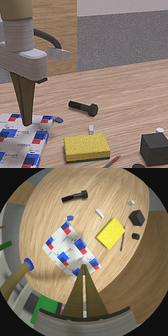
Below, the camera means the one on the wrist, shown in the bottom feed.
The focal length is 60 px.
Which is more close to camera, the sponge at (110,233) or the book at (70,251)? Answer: Comparing how far the sponge at (110,233) and the book at (70,251) are from the camera, the nearer is the sponge.
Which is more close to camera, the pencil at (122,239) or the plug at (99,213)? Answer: Comparing how far the pencil at (122,239) and the plug at (99,213) are from the camera, the nearer is the plug.
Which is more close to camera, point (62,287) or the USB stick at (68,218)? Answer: Comparing how far point (62,287) and the USB stick at (68,218) are from the camera, the nearer is the USB stick at (68,218).
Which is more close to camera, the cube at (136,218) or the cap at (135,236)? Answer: Comparing how far the cube at (136,218) and the cap at (135,236) are from the camera, the nearer is the cube.
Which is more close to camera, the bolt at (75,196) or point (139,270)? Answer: Comparing how far the bolt at (75,196) and point (139,270) are from the camera, the nearer is the bolt at (75,196).
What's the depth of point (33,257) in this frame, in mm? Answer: The estimated depth of point (33,257) from the camera is 233 millimetres.
